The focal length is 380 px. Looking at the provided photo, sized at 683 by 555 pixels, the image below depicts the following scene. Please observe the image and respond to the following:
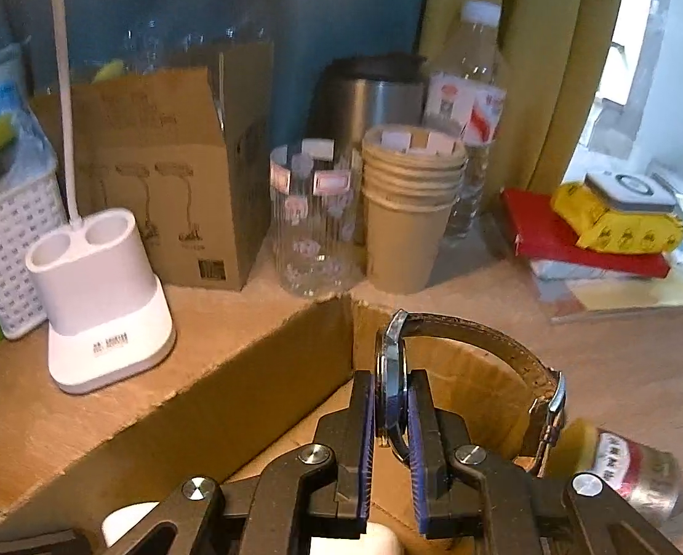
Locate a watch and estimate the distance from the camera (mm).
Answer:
(394,370), 112 mm

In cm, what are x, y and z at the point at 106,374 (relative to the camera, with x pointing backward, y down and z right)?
(-20.7, 6.1, -15.4)

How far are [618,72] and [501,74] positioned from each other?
2.039m

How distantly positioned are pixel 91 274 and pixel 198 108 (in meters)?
0.127

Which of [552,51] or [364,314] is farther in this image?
[552,51]

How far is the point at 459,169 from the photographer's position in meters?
0.233

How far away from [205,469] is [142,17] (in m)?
0.344

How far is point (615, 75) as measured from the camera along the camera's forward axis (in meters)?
1.470

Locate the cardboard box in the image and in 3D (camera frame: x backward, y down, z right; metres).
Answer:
(247, 395), at (-0.168, 0.054, -0.045)

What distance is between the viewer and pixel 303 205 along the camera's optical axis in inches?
9.34

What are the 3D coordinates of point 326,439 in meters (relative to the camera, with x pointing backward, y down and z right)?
(-0.089, 0.040, -0.005)

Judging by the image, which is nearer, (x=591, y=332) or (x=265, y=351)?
(x=265, y=351)

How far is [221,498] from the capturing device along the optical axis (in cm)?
6.7

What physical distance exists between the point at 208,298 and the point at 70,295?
11.1 cm

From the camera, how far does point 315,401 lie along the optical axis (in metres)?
0.207

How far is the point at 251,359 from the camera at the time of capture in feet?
0.539

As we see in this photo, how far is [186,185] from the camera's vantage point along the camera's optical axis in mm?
239

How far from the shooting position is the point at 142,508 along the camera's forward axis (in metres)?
0.117

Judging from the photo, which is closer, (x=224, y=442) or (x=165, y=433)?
(x=165, y=433)
